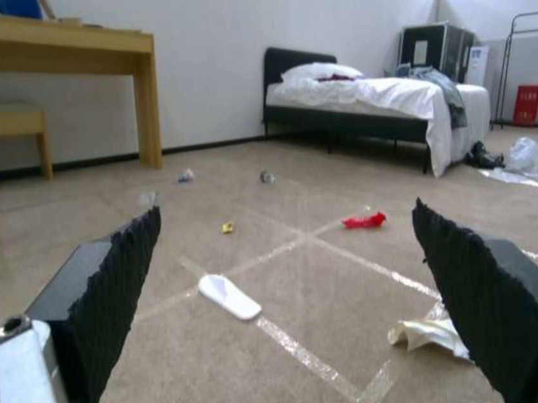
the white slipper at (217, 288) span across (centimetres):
8
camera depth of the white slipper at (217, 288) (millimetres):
1088
